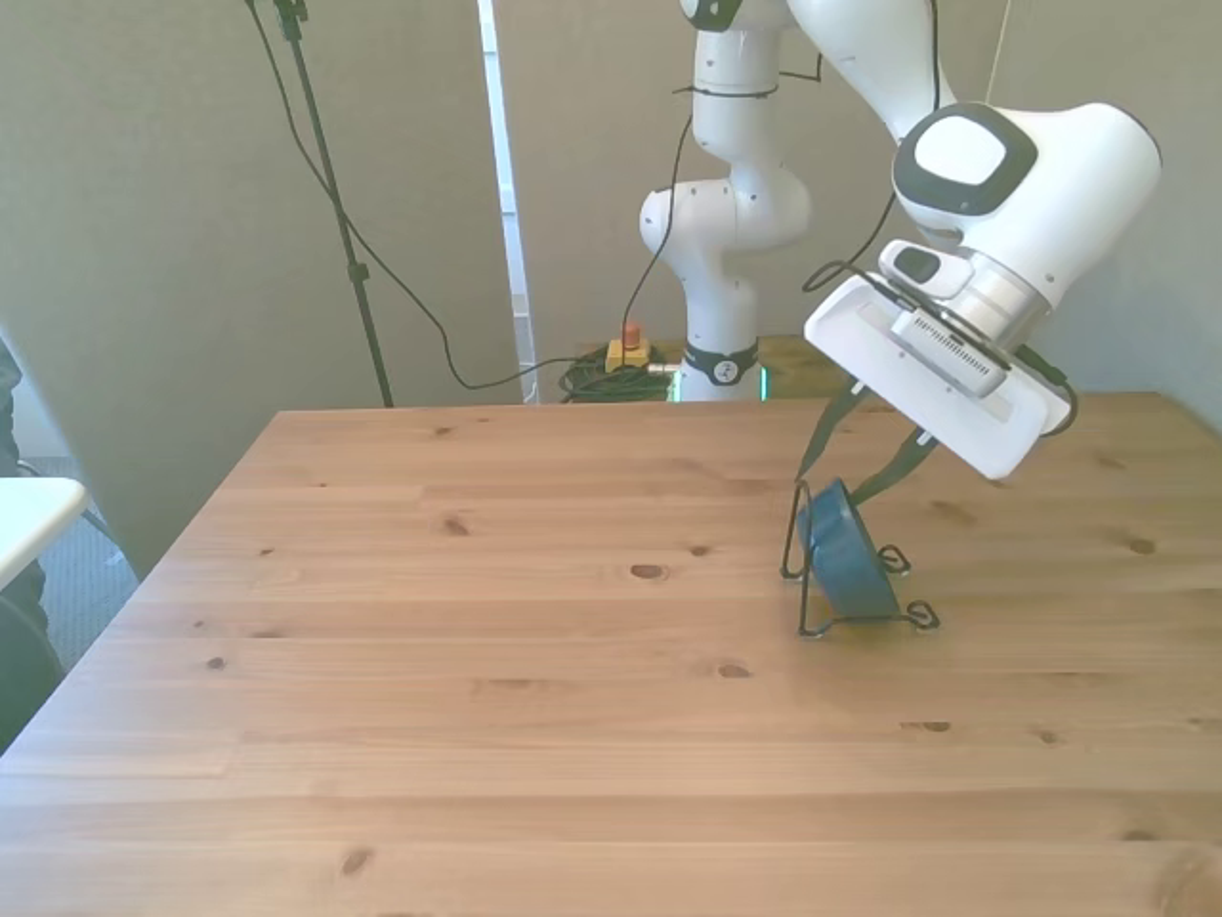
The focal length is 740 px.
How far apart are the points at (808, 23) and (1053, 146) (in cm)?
27.2
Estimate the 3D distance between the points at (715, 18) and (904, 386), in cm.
48.6
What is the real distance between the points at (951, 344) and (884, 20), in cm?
31.8
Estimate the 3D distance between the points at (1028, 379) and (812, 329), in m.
0.164
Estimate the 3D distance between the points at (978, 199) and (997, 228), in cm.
2.5
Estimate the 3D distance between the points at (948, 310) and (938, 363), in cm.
4.6
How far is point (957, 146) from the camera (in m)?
0.559
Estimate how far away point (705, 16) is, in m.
0.806
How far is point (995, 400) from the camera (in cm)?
57.2
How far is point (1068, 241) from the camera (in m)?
0.524
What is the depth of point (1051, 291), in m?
0.537
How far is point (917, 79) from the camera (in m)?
0.697
